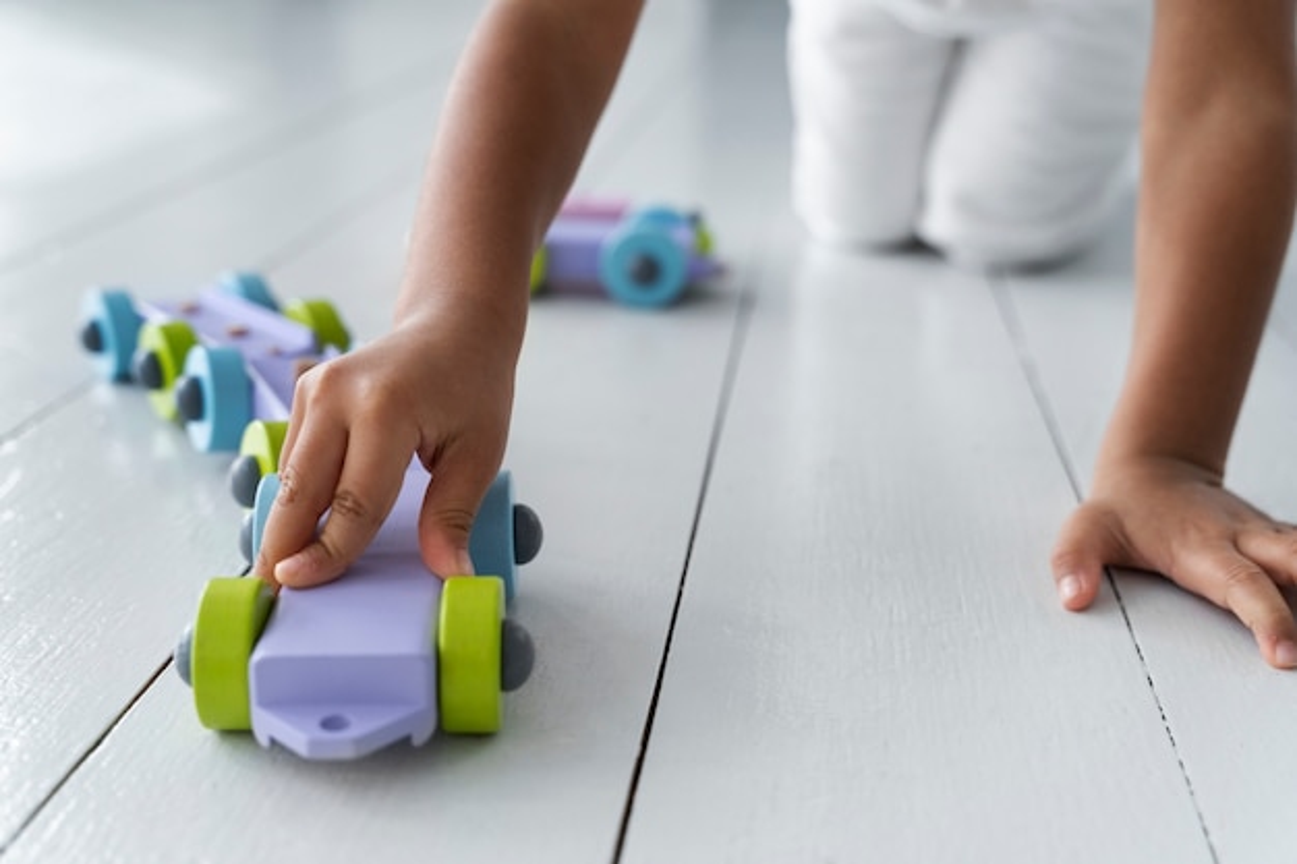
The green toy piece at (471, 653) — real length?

Probably 0.042 metres.

